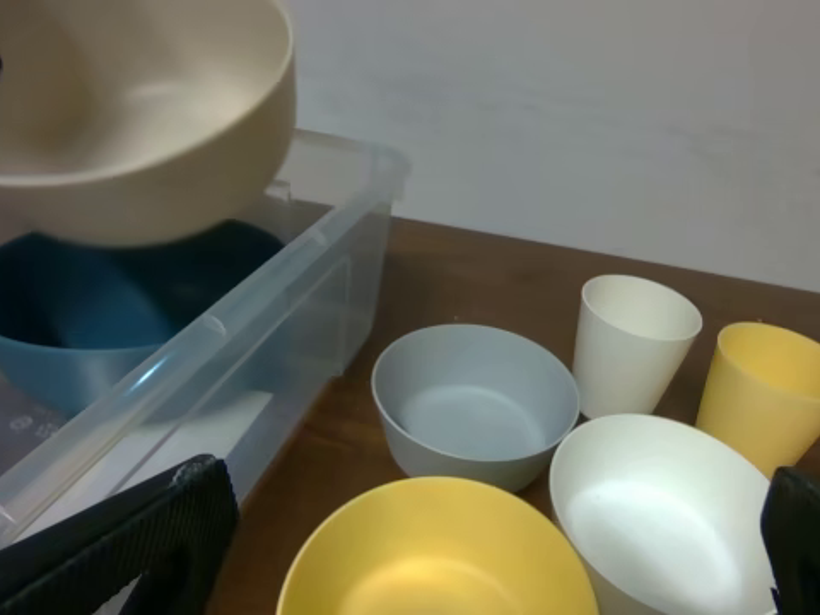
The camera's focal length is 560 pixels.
**The gripper should point straight at the yellow bowl at pixel column 436, row 545. How far must it move in each in-plane direction?
Options: left by 2.6 centimeters and down by 14.2 centimeters | right by 2.6 centimeters and down by 14.2 centimeters | right by 2.6 centimeters and up by 14.2 centimeters | left by 2.6 centimeters and up by 14.2 centimeters**
left by 2.6 centimeters and down by 14.2 centimeters

**sideways move needed to align with the blue bowl at pixel column 72, row 308?
Options: left by 26.5 centimeters | right by 26.5 centimeters**
left by 26.5 centimeters

**How far in front of the end effector tip, along its axis, is the grey bowl at pixel column 474, row 390?
Options: 11.7 centimeters | 25.0 centimeters | 17.1 centimeters | 8.0 centimeters**
25.0 centimeters

**Sideways and up-down adjustment to point the claw at the white bowl at pixel column 166, row 82?
Options: left by 19.0 centimeters and down by 5.6 centimeters | left by 19.0 centimeters and up by 5.6 centimeters | right by 19.0 centimeters and down by 5.6 centimeters | right by 19.0 centimeters and up by 5.6 centimeters**
left by 19.0 centimeters and up by 5.6 centimeters

**Compute the lateral displacement of the grey bowl at pixel column 474, row 390 from the center of the fingertips.**
Left by 1.3 centimeters.

